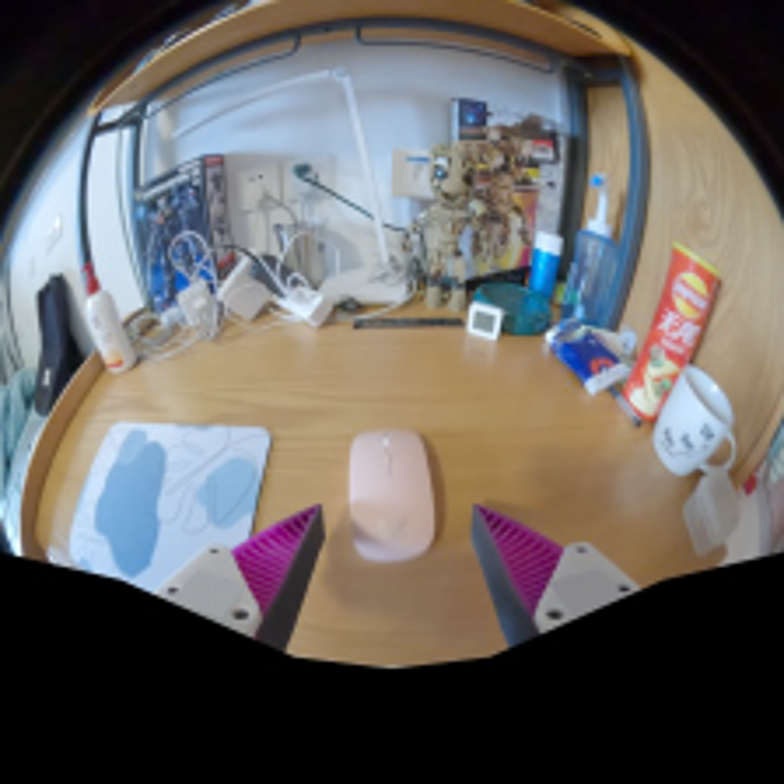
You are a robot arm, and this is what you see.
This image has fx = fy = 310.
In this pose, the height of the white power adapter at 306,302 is 5.0 cm.
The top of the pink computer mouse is 1.7 cm above the table.
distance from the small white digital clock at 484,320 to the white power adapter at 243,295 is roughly 36.0 cm
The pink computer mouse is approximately 5.6 cm in width.
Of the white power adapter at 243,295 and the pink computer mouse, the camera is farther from the white power adapter.
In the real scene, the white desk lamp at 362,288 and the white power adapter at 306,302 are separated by 10.8 cm, point to point.
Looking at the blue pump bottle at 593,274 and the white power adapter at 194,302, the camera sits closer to the blue pump bottle.
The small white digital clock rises 4.2 cm from the table.
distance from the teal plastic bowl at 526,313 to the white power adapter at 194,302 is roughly 54.0 cm
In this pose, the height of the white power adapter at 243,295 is 9.2 cm.
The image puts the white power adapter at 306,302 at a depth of 40.9 cm.
